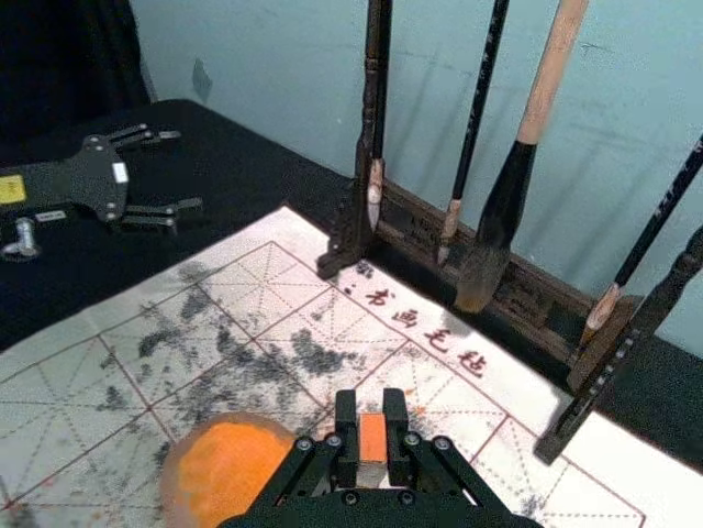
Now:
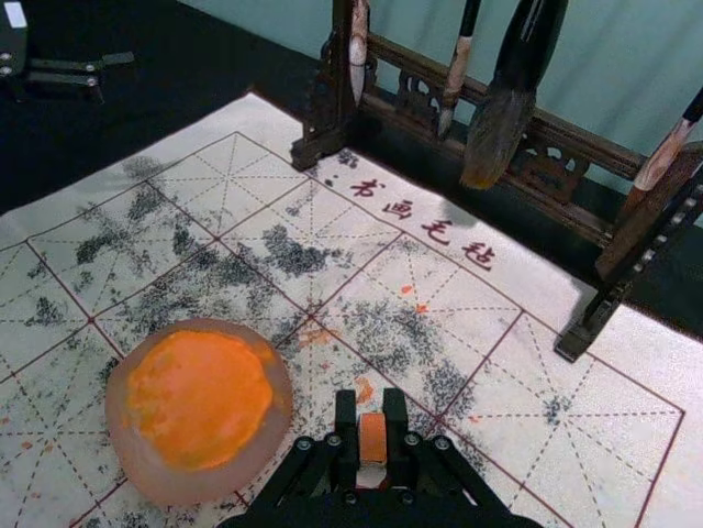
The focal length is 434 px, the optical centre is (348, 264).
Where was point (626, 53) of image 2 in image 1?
[592, 200]
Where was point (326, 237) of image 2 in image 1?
[344, 341]
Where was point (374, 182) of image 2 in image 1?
[385, 291]
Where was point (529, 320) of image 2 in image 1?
[513, 424]
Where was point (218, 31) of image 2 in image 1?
[259, 147]
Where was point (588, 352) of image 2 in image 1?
[563, 456]
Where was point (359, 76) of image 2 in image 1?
[375, 211]
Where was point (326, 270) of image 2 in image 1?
[343, 371]
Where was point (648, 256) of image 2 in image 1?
[601, 382]
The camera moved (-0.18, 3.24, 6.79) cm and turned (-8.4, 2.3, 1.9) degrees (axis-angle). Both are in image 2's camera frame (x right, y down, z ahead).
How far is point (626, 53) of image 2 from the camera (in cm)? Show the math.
In image 1: (592, 200)
Lens distortion: small
Corrected for the turn = (592, 200) rotated by (8.4, -2.3, -1.9) degrees = (574, 127)
Parallax in y = 127 - 53 = 74 px
Pixels from centre = 127 - 264 = -137 px
Depth = (focal length × move down - pixels from centre × move ahead) / parallax = (434 × 3.24 - (-137) × 6.79) / 74 = (1406.16 - (-930.23)) / 74 = 2336.39 / 74 = 31.6 cm
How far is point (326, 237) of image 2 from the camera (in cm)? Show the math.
In image 1: (344, 341)
Lens distortion: small
Corrected for the turn = (344, 341) rotated by (8.4, -2.3, -1.9) degrees = (328, 277)
Parallax in y = 277 - 237 = 40 px
Pixels from centre = 277 - 264 = 13 px
Depth = (focal length × move down - pixels from centre × move ahead) / parallax = (434 × 3.24 - 13 × 6.79) / 40 = (1406.16 - 88.27) / 40 = 1317.89 / 40 = 32.9 cm
